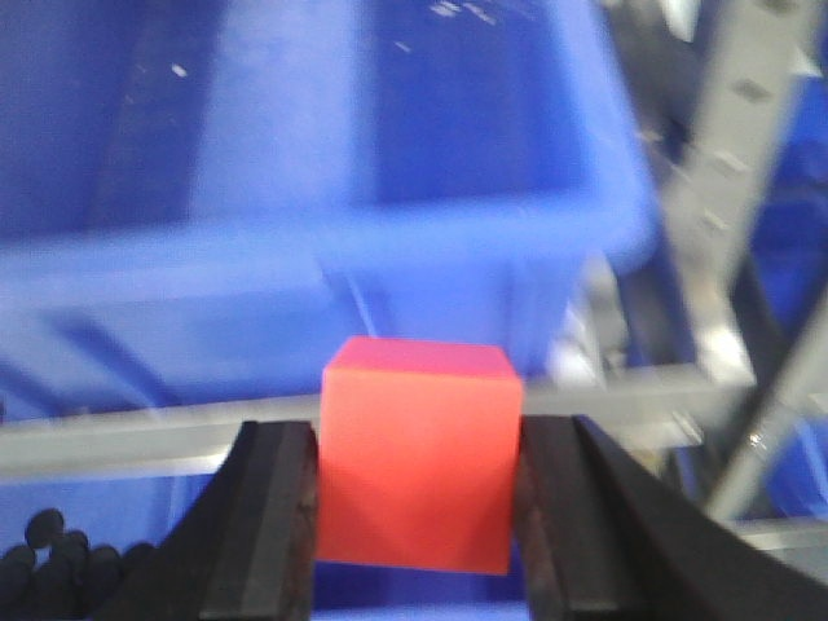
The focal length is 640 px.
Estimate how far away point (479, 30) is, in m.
0.54
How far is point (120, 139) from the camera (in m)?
0.52
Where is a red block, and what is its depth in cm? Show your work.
Location: (421, 417)
Opposite edges: (409, 566), (426, 341)
Size in pixels = √((426 − 409)² + (566 − 341)²) = 226 px
Physical size ≈ 3.9 cm
Depth = focal length × physical size ÷ size in pixels = 640 × 3.9 ÷ 226 = 11.0 cm
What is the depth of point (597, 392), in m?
0.39
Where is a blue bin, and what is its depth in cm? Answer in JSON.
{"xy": [246, 184], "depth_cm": 48.0}
